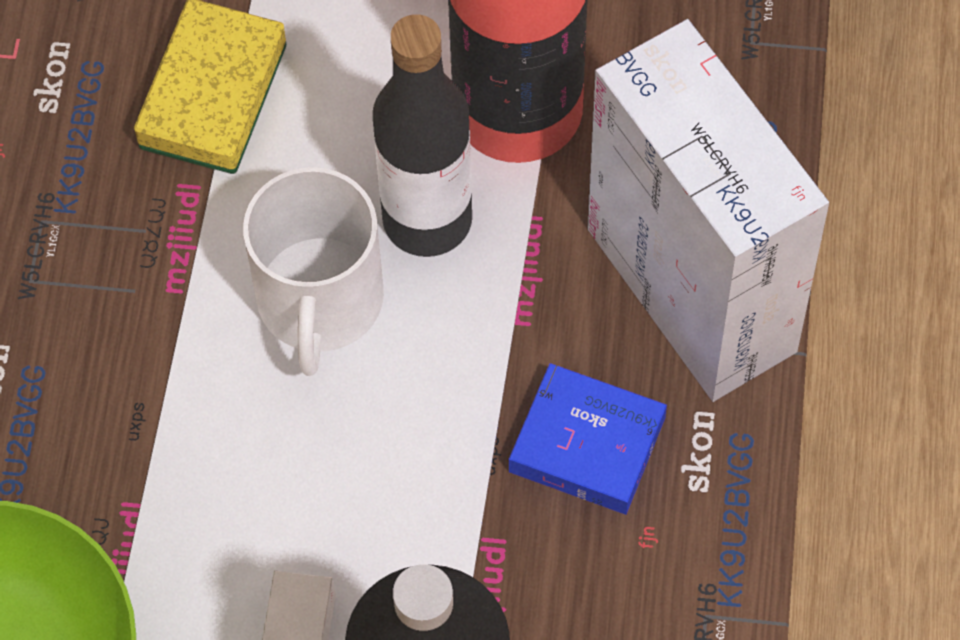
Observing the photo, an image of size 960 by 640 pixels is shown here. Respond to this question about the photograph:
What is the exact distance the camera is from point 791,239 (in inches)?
64.84

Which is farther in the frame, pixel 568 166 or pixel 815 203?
pixel 568 166

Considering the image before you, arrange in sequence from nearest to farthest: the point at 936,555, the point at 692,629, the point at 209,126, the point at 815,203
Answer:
1. the point at 815,203
2. the point at 692,629
3. the point at 209,126
4. the point at 936,555

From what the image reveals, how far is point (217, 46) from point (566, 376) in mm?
334

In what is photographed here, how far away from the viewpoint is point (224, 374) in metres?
1.818

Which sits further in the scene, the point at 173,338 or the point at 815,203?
the point at 173,338

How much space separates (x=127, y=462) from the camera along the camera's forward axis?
179.5 cm

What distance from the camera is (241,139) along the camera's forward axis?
1.868 metres

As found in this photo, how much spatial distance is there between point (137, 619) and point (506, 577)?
0.758ft

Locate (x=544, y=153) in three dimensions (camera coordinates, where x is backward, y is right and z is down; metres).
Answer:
(-1.877, 0.043, -0.111)

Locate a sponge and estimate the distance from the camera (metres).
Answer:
(211, 86), 1.878 metres

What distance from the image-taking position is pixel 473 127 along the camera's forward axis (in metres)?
1.861

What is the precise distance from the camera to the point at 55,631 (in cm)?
173.8

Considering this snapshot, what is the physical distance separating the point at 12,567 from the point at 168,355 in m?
0.179

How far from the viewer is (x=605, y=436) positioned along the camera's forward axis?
1.774 m

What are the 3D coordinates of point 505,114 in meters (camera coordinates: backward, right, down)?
(-1.823, 0.017, -0.133)

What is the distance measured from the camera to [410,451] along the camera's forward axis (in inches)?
70.60

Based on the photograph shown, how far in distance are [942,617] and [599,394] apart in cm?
75.8
